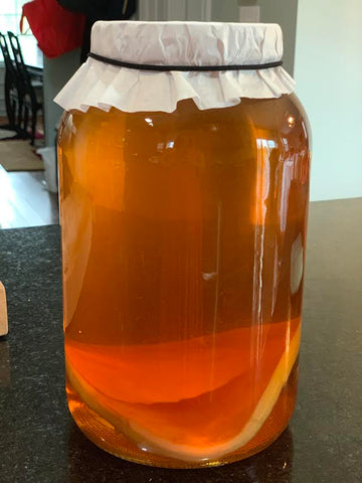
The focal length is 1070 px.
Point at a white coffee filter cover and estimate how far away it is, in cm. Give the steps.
Position in the image: (177, 53)
Opposite edges: (66, 84), (282, 55)
Span in the image = √((282 − 66)² + (84 − 55)²) = 218 px
Real span ≈ 12.6 cm
Distance = focal length × real span ÷ span in the image = 1070 × 12.6 ÷ 218 = 61.8 cm
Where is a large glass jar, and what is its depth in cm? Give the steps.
Position in the image: (185, 275)
Opposite edges: (176, 465), (191, 100)
Span in the image = √((191 − 176)² + (465 − 100)²) = 365 px
Real span ≈ 22.5 cm
Distance = focal length × real span ÷ span in the image = 1070 × 22.5 ÷ 365 = 66.0 cm
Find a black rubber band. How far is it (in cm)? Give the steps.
Position in the image: (181, 66)
Opposite edges: (88, 56), (282, 64)
Span in the image = √((282 − 88)² + (64 − 56)²) = 194 px
Real span ≈ 11.2 cm
Distance = focal length × real span ÷ span in the image = 1070 × 11.2 ÷ 194 = 61.8 cm
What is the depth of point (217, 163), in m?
0.634
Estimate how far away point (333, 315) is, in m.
0.919
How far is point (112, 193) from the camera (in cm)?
65.1
